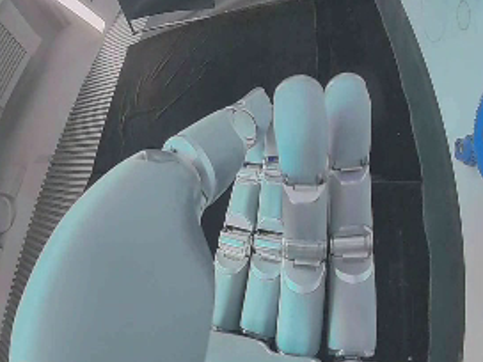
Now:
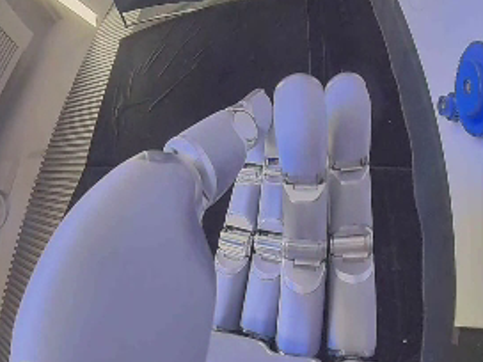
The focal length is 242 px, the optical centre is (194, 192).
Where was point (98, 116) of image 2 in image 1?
[105, 123]
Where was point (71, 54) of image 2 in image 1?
[79, 60]
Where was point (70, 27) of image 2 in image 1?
[78, 33]
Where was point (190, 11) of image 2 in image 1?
[198, 20]
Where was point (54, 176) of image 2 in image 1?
[60, 182]
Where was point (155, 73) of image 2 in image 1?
[162, 82]
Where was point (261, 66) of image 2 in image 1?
[269, 76]
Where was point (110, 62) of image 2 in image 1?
[118, 70]
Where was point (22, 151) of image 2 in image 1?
[29, 156]
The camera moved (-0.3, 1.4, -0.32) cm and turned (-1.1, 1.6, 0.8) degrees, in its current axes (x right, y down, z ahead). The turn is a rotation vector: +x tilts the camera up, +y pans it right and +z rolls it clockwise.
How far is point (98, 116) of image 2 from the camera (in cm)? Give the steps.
Same point in image 1: (105, 123)
Lens distortion: too large to triangulate
Depth: about 122.2 cm
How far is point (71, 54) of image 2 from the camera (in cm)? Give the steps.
Same point in image 1: (79, 60)
Lens distortion: too large to triangulate
Depth: about 166.9 cm
